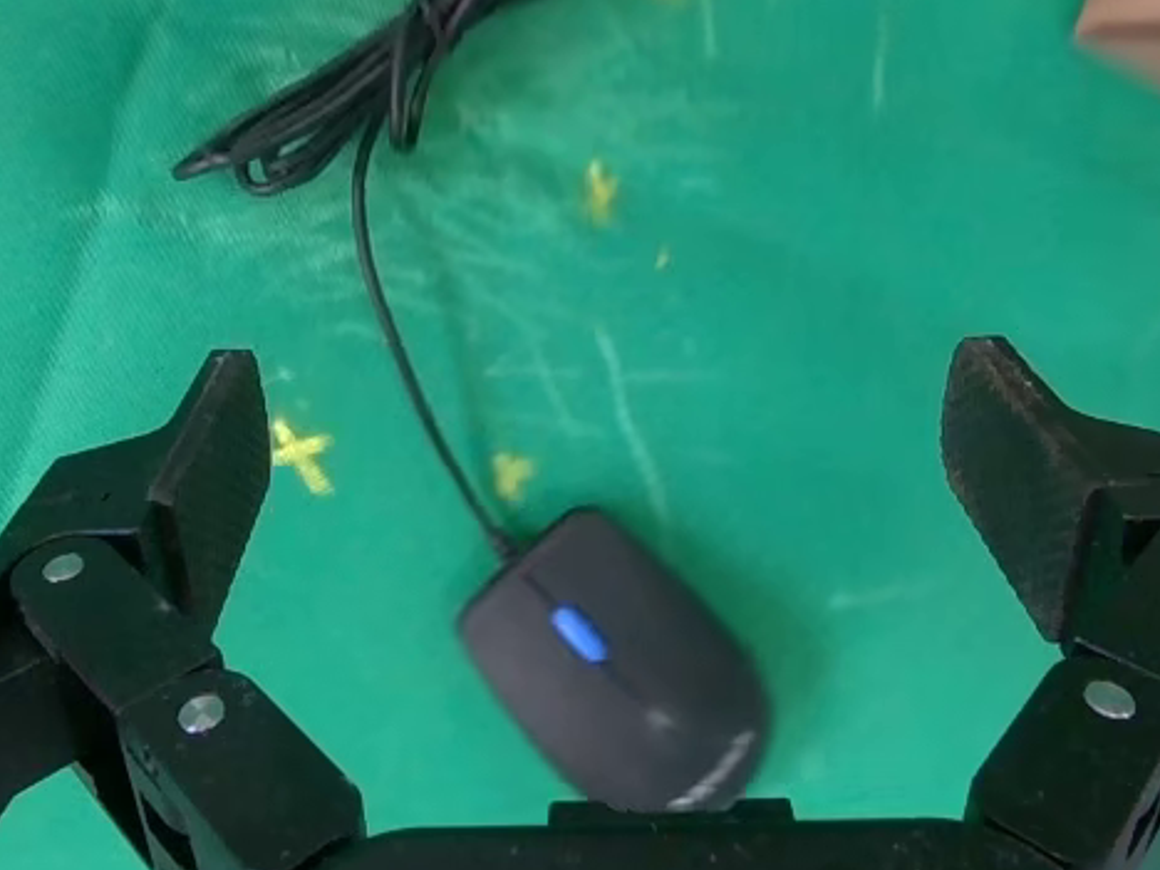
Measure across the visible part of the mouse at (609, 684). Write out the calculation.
True size ≈ 6.1 cm
Edges: (537, 746), (705, 603)
Size in the image = √((705 − 537)² + (746 − 603)²) = 221 px
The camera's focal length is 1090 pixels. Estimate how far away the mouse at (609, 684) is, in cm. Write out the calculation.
Depth = focal length × true size ÷ size in the image = 1090 × 6.1 ÷ 221 = 30.1 cm
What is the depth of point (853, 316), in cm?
31.6
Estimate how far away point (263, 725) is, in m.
0.080
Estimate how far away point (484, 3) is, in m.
0.245
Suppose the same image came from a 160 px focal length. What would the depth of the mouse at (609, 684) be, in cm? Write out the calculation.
Depth = focal length × true size ÷ size in the image = 160 × 6.1 ÷ 221 = 4.4 cm
